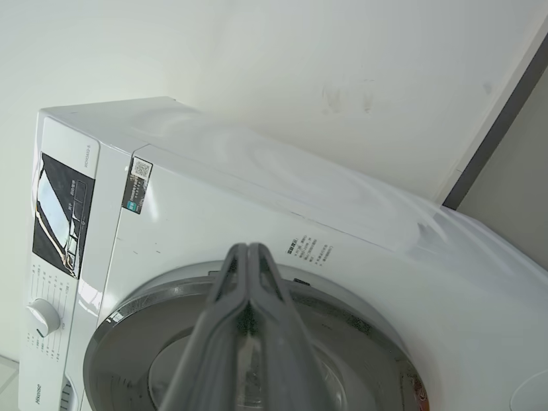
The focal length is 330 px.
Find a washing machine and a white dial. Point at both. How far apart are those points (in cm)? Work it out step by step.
Washing machine: at (466, 351), depth ≈ 42.1 cm
White dial: at (43, 313), depth ≈ 48.1 cm
Gap in the image plane ≈ 59.2 cm
Depth gap = 48.1 - 42.1 = 6.0 cm
Straight-line distance = √(gap in the image plane² + depth gap²) = √(59.2² + 6.0²) = 59.5 cm
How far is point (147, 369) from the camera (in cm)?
48.0
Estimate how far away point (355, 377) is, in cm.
42.6
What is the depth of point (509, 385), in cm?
43.8
